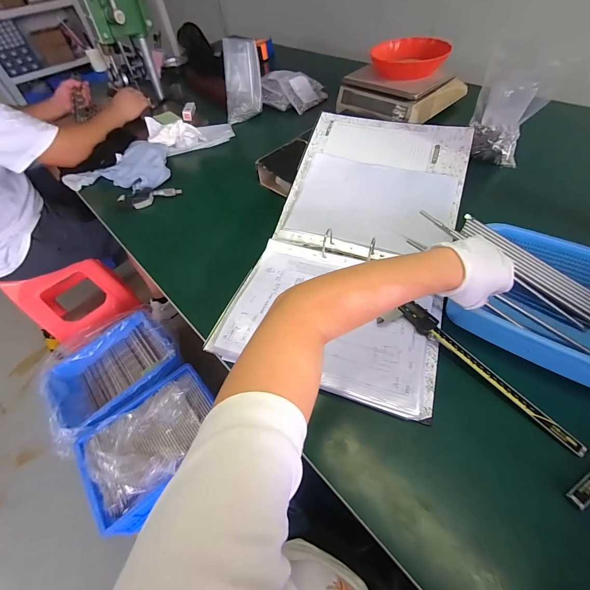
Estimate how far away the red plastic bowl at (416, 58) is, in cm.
86.5
